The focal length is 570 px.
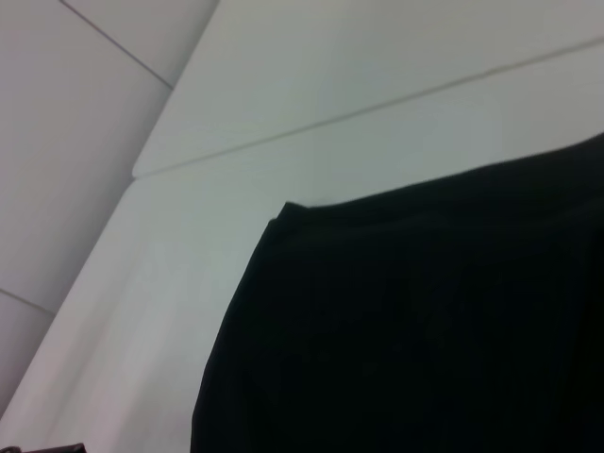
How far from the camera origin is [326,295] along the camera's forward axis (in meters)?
0.372

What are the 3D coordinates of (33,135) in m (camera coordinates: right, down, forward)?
(-0.390, -0.134, 0.823)

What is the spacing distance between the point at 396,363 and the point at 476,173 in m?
0.129

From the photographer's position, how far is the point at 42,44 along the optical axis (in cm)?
82.9

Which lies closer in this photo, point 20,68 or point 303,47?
point 303,47

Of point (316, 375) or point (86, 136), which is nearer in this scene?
point (316, 375)

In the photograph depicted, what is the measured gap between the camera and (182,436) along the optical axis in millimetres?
429

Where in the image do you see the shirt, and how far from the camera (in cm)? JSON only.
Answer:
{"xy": [425, 322], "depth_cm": 31.6}

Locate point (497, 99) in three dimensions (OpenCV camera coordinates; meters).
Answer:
(0.128, -0.087, 0.386)

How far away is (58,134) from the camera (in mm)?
845

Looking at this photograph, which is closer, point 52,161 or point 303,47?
point 303,47

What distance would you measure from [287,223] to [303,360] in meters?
0.139

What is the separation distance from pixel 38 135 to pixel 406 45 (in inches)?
22.55

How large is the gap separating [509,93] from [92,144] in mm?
679

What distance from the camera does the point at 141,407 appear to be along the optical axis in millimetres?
492

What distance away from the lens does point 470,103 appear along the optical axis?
404mm

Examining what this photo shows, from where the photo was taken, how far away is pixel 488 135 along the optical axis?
374 mm

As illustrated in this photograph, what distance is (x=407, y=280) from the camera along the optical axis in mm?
336
